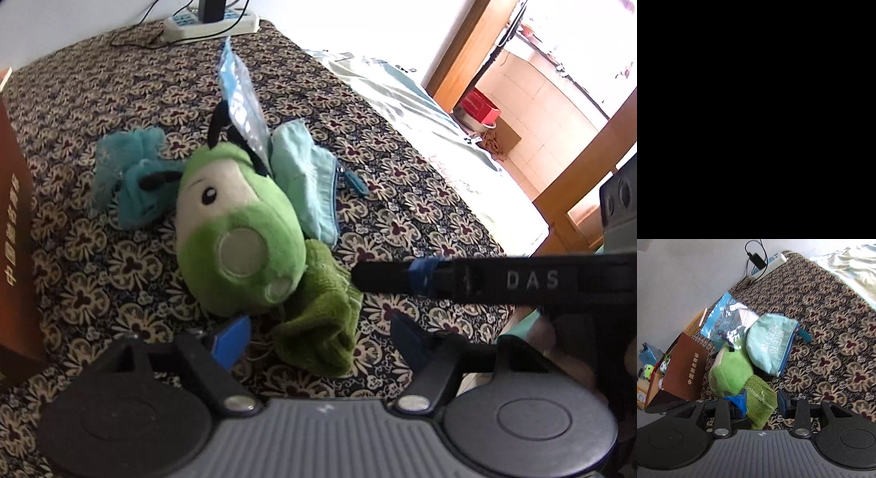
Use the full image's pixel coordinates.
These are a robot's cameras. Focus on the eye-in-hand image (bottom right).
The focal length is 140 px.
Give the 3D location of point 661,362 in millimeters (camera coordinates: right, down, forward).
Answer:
(-406, 14, 484)

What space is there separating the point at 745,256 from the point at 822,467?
2.555 ft

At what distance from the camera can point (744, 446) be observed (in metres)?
0.049

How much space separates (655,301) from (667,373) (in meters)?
0.730

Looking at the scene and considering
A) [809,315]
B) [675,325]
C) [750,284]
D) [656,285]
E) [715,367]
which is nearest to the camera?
[715,367]

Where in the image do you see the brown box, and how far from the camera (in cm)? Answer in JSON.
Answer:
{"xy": [689, 371], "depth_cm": 34.7}

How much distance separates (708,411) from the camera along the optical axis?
3.27 inches

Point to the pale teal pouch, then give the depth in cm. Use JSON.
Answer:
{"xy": [770, 345], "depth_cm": 22.6}

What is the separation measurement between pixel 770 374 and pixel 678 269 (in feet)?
2.544

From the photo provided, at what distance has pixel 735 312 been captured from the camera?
24.7 cm

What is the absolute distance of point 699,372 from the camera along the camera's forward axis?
1.237 ft

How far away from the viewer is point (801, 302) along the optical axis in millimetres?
269

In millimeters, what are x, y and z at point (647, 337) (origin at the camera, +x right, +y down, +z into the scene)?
(-931, -172, 881)

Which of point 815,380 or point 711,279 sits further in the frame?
point 711,279

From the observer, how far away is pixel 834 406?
0.074 m

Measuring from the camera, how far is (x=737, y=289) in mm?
613

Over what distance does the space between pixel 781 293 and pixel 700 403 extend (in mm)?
341

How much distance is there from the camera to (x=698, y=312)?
79.9 centimetres
